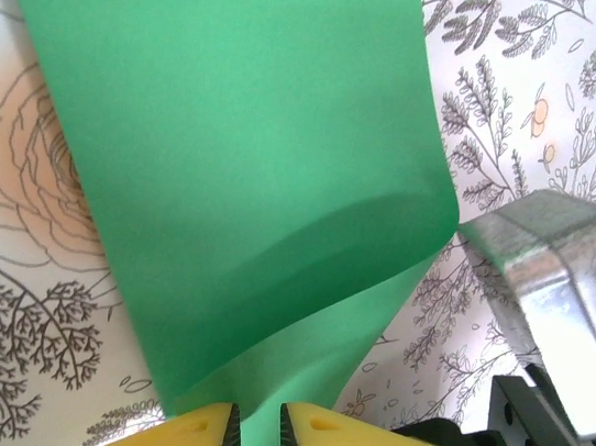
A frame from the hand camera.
the paper @ <249, 164> offset from fingertips along pointing direction (centimetres) = 2.8
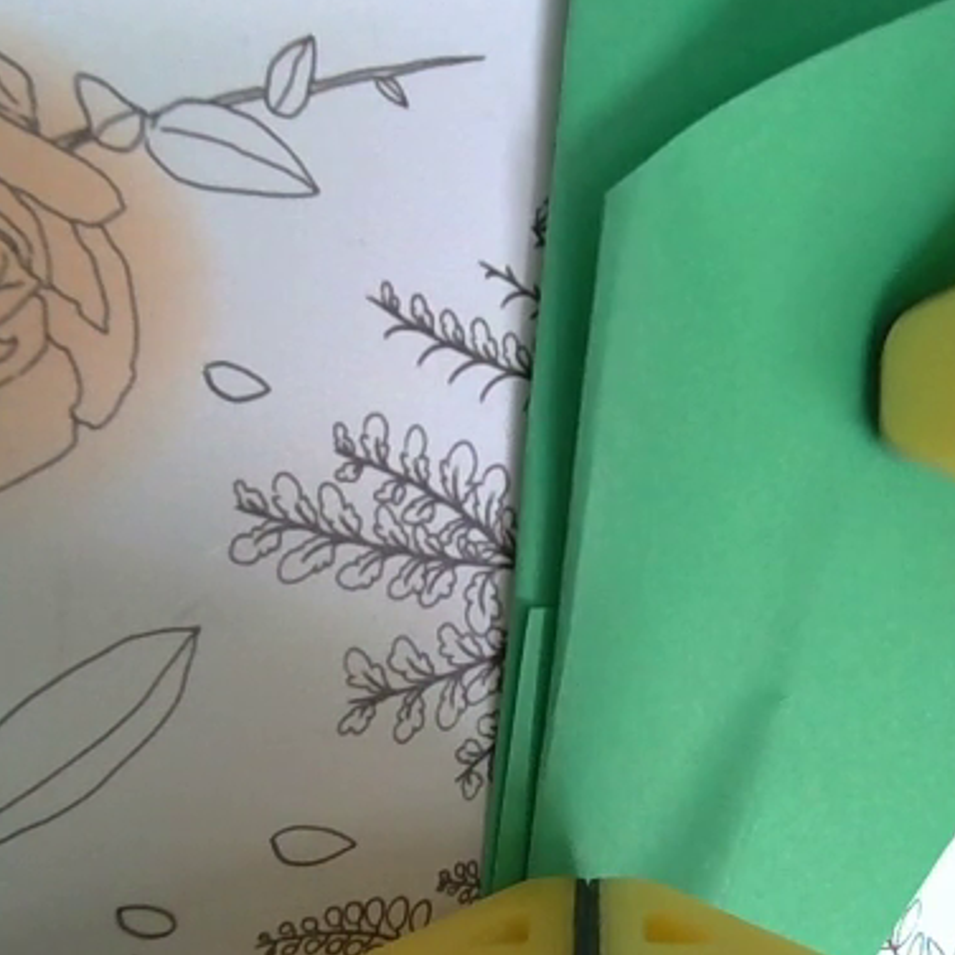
the green paper @ <760, 615> offset from fingertips along pointing direction (centimetres) = 2.0
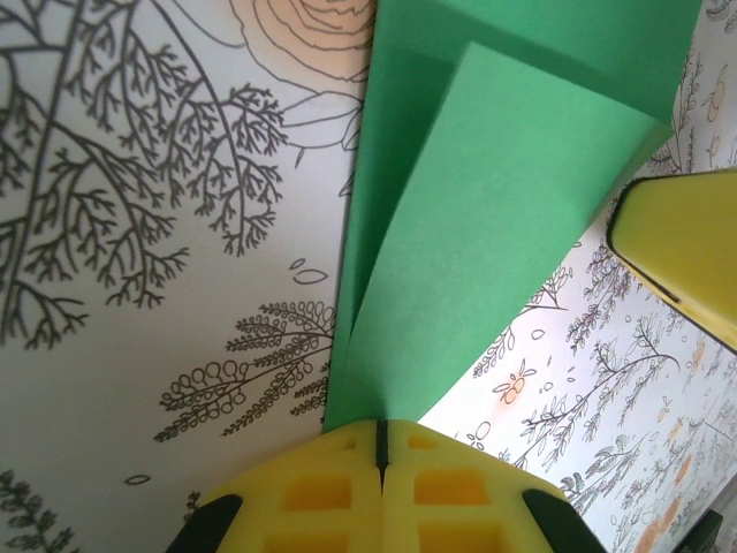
the paper @ <484, 230> offset from fingertips along pointing direction (centimetres) = 1.6
